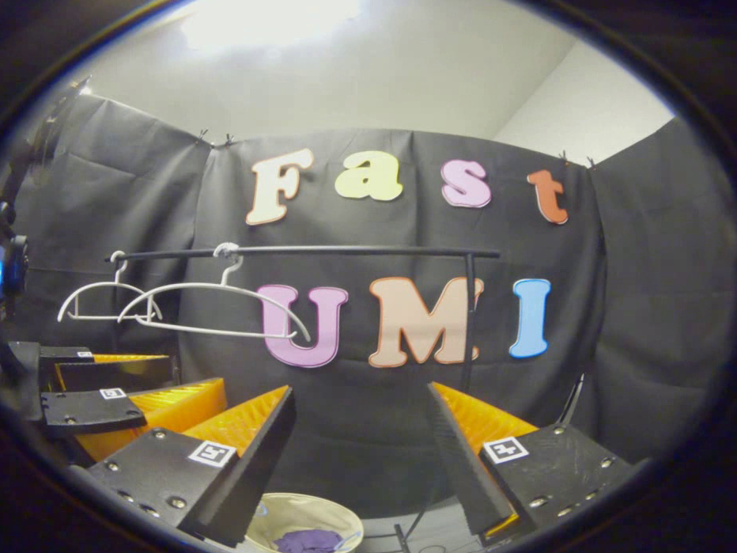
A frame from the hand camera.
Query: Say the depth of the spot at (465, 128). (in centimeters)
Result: 168.8 centimeters
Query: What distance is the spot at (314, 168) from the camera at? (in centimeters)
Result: 89.3 centimeters
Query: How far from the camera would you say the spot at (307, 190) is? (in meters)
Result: 0.872 meters
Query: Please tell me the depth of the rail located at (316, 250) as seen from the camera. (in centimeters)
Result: 45.8 centimeters
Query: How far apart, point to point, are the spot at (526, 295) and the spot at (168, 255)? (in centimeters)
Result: 105.6 centimeters
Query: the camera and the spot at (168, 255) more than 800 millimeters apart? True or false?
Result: false
